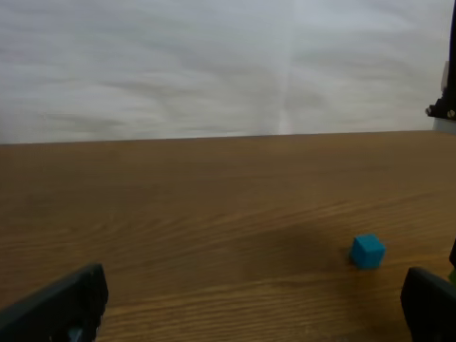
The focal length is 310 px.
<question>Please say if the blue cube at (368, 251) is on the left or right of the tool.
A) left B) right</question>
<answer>B</answer>
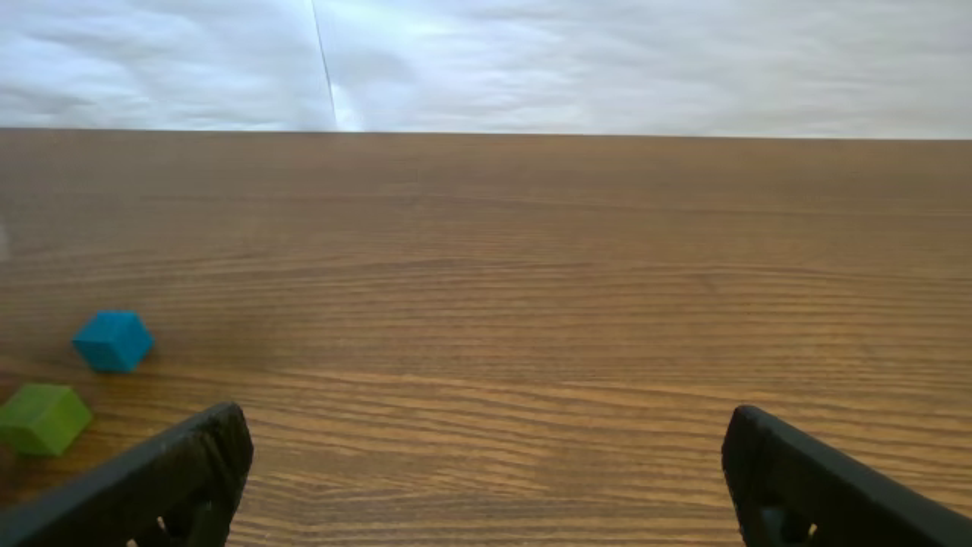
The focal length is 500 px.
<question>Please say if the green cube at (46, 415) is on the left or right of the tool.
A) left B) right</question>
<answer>A</answer>
